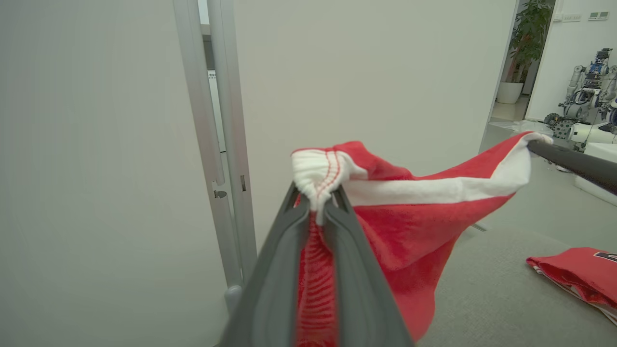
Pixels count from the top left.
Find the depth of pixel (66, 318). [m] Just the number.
0.360

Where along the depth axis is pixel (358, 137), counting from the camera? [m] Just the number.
0.567

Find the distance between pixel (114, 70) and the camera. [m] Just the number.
0.302

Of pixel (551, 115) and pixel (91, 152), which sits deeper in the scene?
pixel (551, 115)

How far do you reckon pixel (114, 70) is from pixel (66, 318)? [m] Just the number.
0.412

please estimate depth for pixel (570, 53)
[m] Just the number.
2.692

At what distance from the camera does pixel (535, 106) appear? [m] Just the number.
3.128

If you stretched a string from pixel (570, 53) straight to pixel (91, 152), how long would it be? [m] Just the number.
4.448

